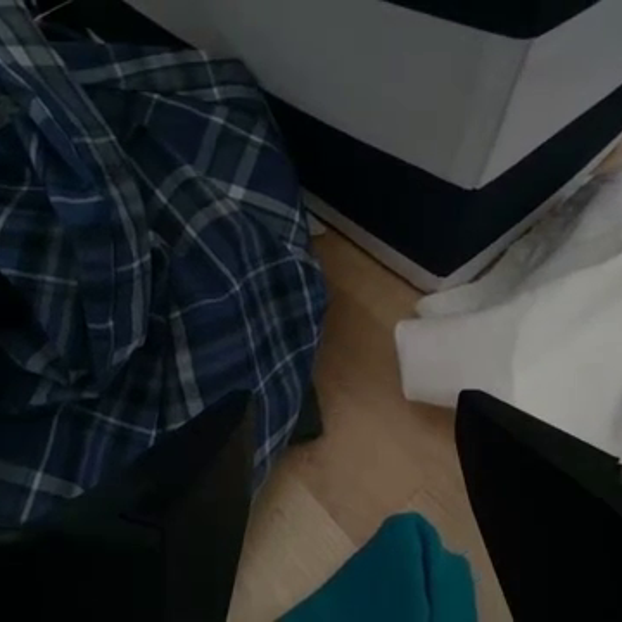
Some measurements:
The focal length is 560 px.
### State whether the plaid cloth near x=35, y=277 appears left or right of the gripper. Reply in plain English.
Pretty sure it's left.

### my fingertips and the white garment near x=588, y=313, less than 70 mm apart? Answer yes or no.
no

### Along the gripper's forward direction, how far do the fingertips have left to the plaid cloth near x=35, y=277? Reply in plain English.
50 mm or so.

### As viewed from the wrist camera, by how much is the plaid cloth near x=35, y=277 above or below the gripper's line? Reply in plain English.
Jog 12 mm up.

